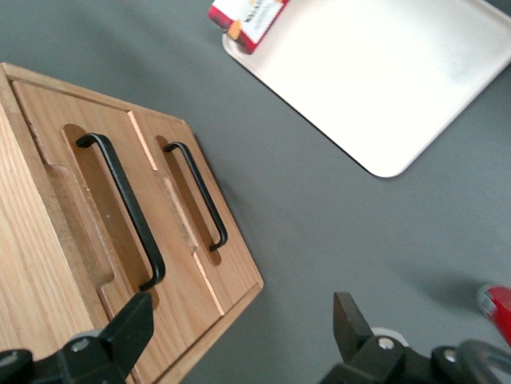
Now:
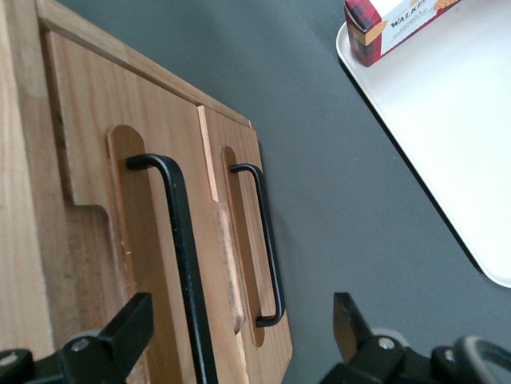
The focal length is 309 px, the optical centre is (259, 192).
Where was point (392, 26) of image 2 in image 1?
[246, 22]
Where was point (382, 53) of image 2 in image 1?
[256, 41]
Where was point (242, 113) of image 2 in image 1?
[176, 116]
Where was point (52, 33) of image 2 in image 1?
[15, 81]
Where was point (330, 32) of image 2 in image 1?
[219, 39]
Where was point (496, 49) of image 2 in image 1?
[329, 16]
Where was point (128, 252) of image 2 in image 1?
[88, 189]
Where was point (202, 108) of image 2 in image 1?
[131, 113]
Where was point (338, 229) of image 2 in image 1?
[267, 178]
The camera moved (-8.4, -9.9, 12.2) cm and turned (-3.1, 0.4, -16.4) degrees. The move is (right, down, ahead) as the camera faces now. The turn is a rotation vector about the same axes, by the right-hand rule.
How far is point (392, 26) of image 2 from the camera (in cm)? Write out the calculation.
In image 1: (246, 22)
Lens distortion: small
Corrected for the turn = (246, 22) rotated by (3.1, -0.4, 16.4) degrees = (296, 3)
Parallax in x = 296 - 392 = -96 px
Pixels from centre = 296 - 259 = 37 px
Depth = (focal length * move right - pixels from centre * move ahead) / parallax = (309 * (-8.4) - 37 * 12.2) / (-96) = (-2595.6 - 451.4) / (-96) = -3047 / (-96) = 31.7 cm
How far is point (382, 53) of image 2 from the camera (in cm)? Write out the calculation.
In image 1: (256, 41)
Lens distortion: small
Corrected for the turn = (256, 41) rotated by (3.1, -0.4, 16.4) degrees = (300, 25)
Parallax in x = 300 - 382 = -82 px
Pixels from centre = 300 - 259 = 41 px
Depth = (focal length * move right - pixels from centre * move ahead) / parallax = (309 * (-8.4) - 41 * 12.2) / (-82) = (-2595.6 - 500.2) / (-82) = -3095.8 / (-82) = 37.8 cm
